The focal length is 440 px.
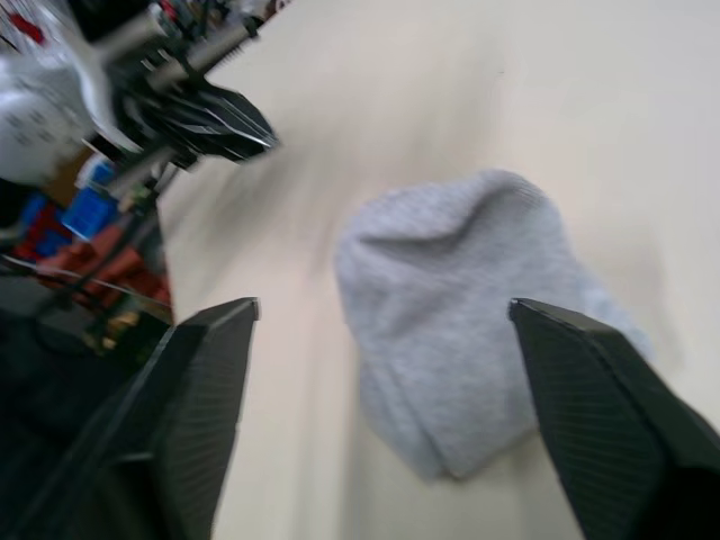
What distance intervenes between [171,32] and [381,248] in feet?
0.537

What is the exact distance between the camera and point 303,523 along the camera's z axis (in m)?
0.175

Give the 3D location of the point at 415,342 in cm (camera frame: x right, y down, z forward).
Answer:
(1.9, 2.6, 14.8)

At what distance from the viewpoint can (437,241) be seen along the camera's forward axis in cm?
13.6

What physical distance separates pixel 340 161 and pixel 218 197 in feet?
0.415

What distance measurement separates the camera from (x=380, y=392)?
6.28 inches

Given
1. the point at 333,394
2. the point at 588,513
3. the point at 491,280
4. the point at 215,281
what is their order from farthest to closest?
1. the point at 215,281
2. the point at 333,394
3. the point at 491,280
4. the point at 588,513

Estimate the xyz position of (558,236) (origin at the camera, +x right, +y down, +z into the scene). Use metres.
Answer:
(0.063, -0.009, 0.139)

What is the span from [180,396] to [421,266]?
91 mm

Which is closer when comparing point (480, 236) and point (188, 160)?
point (480, 236)

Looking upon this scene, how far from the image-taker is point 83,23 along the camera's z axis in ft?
0.643

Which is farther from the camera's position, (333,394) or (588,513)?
(333,394)

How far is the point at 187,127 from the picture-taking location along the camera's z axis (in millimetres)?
217

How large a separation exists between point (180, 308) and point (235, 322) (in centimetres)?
25.0

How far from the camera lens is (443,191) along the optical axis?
0.459ft

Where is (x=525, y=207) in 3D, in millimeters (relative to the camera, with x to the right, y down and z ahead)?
(52, -18, 138)

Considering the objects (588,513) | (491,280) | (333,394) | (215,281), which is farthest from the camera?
(215,281)

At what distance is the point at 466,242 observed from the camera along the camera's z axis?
141 millimetres

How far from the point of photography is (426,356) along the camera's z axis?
146mm

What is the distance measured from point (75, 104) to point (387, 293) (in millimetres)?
252

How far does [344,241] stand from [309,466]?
0.335 ft

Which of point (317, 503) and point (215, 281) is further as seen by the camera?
point (215, 281)

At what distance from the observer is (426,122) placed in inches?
11.18
